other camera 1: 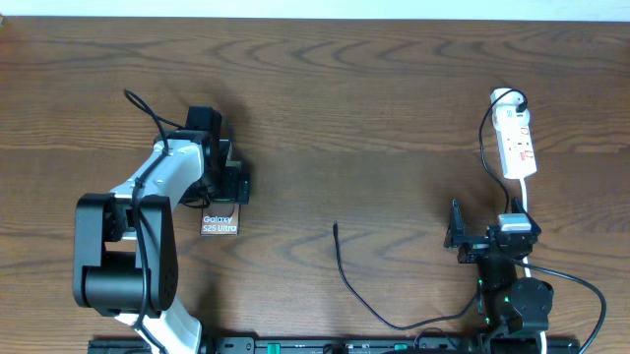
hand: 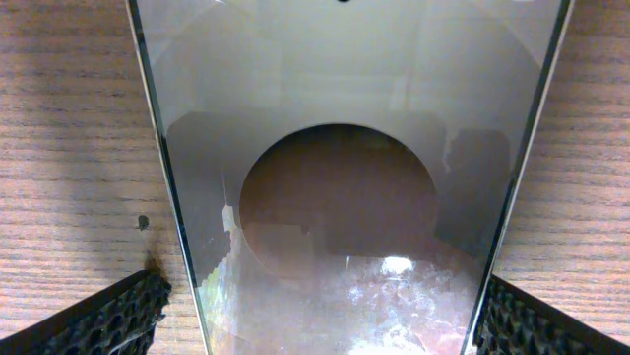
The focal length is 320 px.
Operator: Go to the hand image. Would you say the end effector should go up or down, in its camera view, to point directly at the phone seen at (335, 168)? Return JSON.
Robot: {"answer": "up"}
